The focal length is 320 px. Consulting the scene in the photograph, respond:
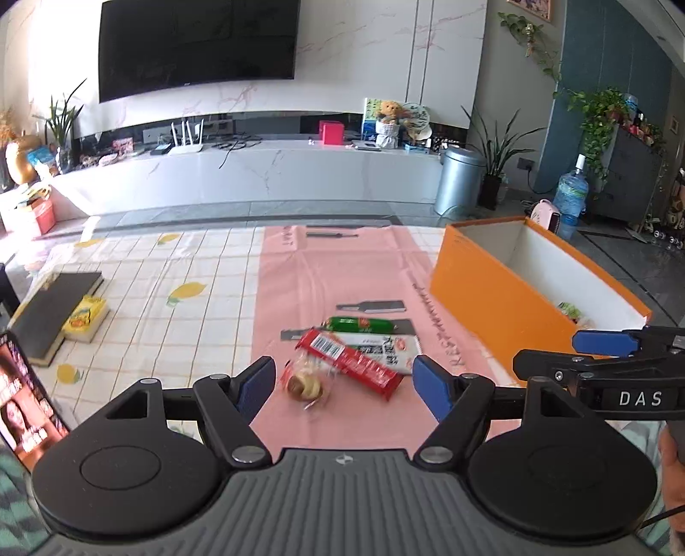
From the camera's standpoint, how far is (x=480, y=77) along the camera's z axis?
164.4 cm

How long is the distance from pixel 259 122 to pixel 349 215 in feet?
2.686

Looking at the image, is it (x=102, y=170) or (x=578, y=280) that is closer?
(x=578, y=280)

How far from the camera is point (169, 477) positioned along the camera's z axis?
0.155 feet

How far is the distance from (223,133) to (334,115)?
2.235 feet

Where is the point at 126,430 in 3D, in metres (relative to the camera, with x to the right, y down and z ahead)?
(-0.052, 0.035, 0.058)

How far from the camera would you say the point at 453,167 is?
160.6 cm

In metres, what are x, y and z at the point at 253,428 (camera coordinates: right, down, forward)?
(-0.086, 0.137, 0.276)

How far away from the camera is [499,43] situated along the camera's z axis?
1.487 m

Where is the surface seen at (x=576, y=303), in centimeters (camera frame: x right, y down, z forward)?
(39.5, 3.0, 43.5)

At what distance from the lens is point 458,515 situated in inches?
1.66

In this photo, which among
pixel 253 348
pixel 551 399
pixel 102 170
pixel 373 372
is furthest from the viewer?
pixel 102 170

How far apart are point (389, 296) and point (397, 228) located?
22.9cm

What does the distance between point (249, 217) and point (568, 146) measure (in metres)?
2.527

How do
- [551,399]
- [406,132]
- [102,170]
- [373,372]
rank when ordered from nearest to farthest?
[551,399] < [373,372] < [102,170] < [406,132]

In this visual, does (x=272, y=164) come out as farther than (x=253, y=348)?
Yes

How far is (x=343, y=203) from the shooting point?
175.9 centimetres

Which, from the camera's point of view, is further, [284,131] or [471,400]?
[284,131]

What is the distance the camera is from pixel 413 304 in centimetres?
45.2

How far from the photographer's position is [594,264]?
39.0 cm

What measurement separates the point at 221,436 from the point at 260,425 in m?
0.243

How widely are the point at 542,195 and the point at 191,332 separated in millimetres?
2800

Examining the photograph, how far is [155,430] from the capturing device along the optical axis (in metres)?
0.061
